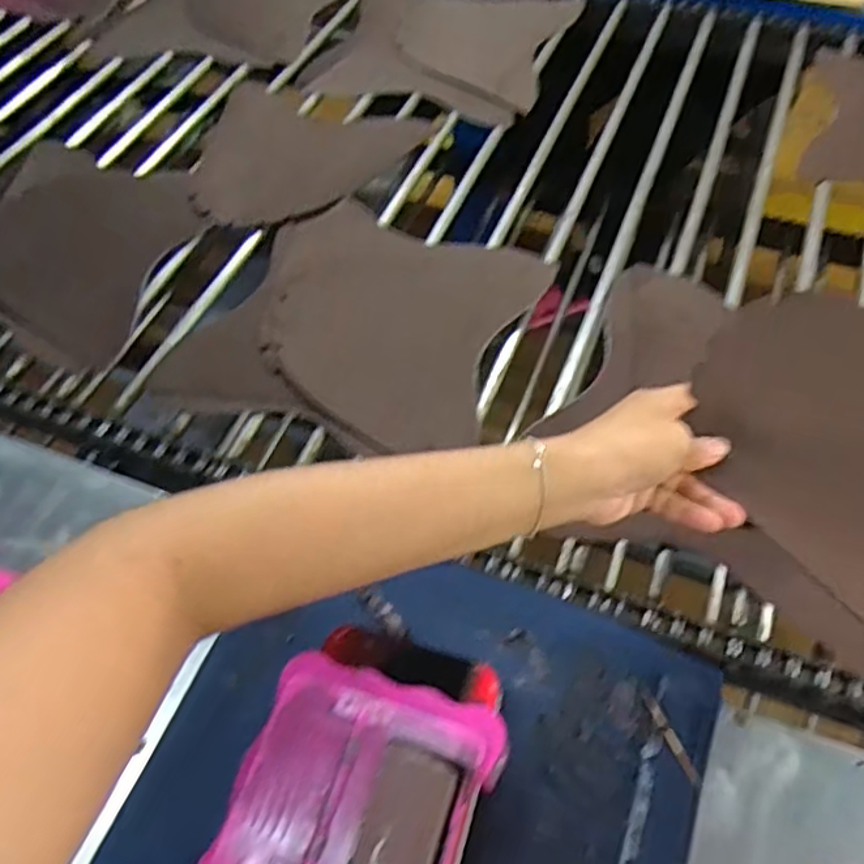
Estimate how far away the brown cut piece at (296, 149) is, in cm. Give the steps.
Endpoints: (230, 94), (428, 136)
Actual size ~ 22.3 cm
Apparent size = sqrt((428 - 230)**2 + (136 - 94)**2) = 202 px
Focal length ~ 730 px
Distance from the camera = focal length * actual size / apparent size = 730 * 22.3 / 202 = 80.6 cm
